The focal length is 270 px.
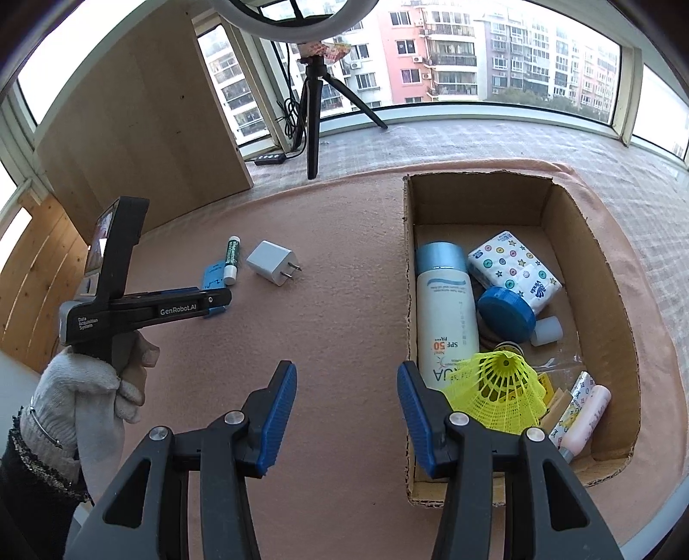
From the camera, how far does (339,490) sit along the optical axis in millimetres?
164

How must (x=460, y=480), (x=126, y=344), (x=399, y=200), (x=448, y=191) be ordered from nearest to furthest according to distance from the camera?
1. (x=460, y=480)
2. (x=126, y=344)
3. (x=448, y=191)
4. (x=399, y=200)

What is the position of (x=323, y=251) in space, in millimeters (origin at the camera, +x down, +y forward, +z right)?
(-51, 286, -24)

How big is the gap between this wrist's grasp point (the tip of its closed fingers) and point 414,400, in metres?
0.048

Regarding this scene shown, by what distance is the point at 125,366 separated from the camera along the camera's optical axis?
13.7 cm

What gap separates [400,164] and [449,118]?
0.707ft

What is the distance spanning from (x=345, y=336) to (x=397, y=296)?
5.9 cm

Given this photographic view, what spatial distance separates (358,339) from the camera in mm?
225

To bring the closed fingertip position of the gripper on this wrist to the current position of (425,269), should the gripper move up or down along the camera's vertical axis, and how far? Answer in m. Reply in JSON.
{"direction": "up", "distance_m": 0.060}

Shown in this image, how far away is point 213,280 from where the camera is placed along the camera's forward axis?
29.8 centimetres

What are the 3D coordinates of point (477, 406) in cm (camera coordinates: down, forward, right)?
(7.0, 14.9, 8.6)

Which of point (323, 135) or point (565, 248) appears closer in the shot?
point (565, 248)

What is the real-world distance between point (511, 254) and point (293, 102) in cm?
40.7

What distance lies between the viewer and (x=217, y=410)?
21.9 cm

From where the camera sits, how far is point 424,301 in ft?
0.630

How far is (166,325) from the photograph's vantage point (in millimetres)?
295

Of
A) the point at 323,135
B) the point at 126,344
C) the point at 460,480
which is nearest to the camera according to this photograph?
the point at 460,480

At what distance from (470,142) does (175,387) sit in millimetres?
547

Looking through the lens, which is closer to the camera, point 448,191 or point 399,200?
point 448,191

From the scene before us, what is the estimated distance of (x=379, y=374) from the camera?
205 mm

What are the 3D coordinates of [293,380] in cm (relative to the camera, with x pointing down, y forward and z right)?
(3.4, 10.7, -2.2)

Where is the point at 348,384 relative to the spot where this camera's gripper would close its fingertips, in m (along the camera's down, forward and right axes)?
(0.032, 0.078, 0.001)

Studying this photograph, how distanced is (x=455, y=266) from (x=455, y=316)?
1.72 inches

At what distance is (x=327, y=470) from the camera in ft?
0.571

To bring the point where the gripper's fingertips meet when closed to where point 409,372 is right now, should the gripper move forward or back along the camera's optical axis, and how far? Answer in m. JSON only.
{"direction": "back", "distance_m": 0.026}

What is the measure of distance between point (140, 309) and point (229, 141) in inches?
12.62
